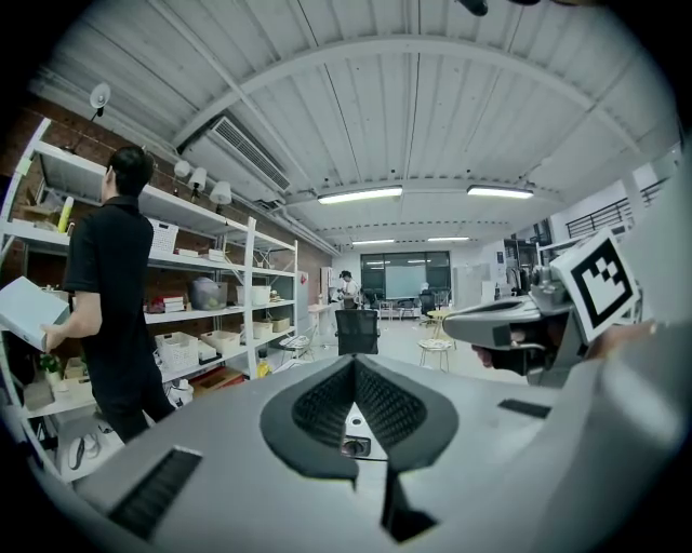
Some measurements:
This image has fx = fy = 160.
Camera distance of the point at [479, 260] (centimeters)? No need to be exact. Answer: ~500 cm
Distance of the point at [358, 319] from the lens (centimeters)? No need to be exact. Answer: ~185 cm
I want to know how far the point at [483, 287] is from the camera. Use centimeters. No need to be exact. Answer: ~490 cm
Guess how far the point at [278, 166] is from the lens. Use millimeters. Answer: ~1975 mm
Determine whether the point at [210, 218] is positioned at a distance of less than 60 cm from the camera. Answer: no
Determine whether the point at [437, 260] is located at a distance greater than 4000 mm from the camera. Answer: yes
